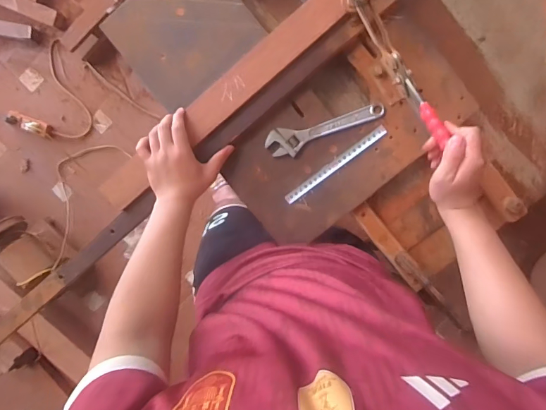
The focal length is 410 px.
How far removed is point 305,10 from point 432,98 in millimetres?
250

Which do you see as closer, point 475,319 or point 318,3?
point 475,319

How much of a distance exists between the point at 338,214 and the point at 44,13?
4.807 ft

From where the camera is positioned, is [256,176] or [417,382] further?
[256,176]

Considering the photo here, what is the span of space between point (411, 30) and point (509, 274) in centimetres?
40.0

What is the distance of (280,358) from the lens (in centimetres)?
34.9

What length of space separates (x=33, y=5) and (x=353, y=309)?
5.495ft

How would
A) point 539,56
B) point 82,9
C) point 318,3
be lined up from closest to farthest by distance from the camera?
point 318,3
point 539,56
point 82,9

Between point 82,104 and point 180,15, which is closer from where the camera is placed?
point 180,15

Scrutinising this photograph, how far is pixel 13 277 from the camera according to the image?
1508 millimetres

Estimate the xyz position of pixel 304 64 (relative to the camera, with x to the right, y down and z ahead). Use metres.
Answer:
(0.050, -0.223, 0.646)

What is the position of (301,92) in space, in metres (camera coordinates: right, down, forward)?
(0.047, -0.188, 0.682)

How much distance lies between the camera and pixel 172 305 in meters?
0.55

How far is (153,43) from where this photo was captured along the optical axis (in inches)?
26.57

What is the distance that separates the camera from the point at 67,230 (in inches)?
62.25

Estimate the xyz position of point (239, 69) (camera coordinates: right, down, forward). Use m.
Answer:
(-0.053, -0.212, 0.635)

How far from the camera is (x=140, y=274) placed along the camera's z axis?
0.53m

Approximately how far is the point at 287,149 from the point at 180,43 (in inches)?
9.93

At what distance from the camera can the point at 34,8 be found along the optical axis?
4.915ft

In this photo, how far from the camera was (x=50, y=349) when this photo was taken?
5.138 ft

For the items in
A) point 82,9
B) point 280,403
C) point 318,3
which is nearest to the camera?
point 280,403

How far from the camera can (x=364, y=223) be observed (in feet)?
2.33

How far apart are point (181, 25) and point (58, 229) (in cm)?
118.6
